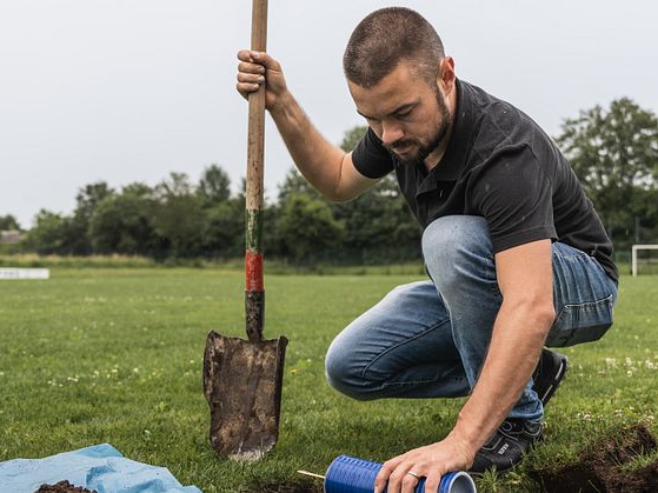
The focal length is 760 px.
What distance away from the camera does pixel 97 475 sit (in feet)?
9.91

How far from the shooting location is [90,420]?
458 centimetres

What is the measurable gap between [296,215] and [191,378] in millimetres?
57429

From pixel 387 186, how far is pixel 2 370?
6666 centimetres

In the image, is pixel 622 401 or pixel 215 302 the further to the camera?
pixel 215 302

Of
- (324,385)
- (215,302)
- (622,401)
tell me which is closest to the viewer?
(622,401)

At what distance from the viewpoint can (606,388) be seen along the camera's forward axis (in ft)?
17.4

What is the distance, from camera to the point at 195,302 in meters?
15.6

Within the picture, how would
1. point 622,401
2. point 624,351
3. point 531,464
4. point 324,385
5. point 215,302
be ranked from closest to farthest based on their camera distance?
point 531,464 → point 622,401 → point 324,385 → point 624,351 → point 215,302

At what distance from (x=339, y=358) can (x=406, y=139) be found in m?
1.31

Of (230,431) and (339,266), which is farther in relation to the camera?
(339,266)

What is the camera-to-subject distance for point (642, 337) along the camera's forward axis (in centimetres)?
865

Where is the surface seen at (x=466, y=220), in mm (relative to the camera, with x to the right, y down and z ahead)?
(577, -108, 3162)

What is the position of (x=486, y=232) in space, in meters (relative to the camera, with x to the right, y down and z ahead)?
(0.65, -0.06, 3.11)

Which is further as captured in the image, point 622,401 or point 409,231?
point 409,231

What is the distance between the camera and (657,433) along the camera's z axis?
12.0 ft

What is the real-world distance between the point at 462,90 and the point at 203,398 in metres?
3.10

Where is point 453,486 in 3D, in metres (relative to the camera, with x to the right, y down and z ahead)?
(0.39, 0.76, 2.38)

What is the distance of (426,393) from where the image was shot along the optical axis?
396 centimetres

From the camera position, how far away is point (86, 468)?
306cm

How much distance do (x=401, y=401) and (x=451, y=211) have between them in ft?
7.15

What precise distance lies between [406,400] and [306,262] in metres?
51.6

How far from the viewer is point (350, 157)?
4.13 meters
